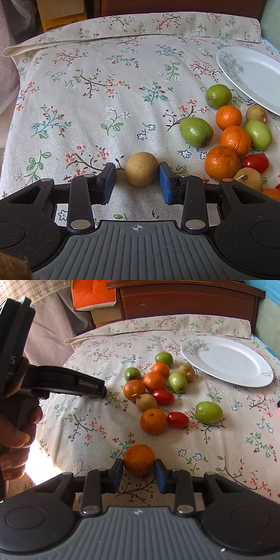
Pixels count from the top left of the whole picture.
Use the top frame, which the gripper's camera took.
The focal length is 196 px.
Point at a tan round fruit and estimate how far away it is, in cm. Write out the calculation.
Pixel: (141, 168)
Endpoints: (138, 187), (144, 152)
Size in the image = sqrt((144 - 138)**2 + (187 - 152)**2) = 36 px
True size ~ 2.9 cm
Distance = focal length * true size / size in the image = 196 * 2.9 / 36 = 15.8 cm
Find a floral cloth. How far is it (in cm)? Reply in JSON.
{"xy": [96, 86], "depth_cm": 24.4}
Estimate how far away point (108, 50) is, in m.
0.309
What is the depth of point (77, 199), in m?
0.077
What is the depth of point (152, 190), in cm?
15.8
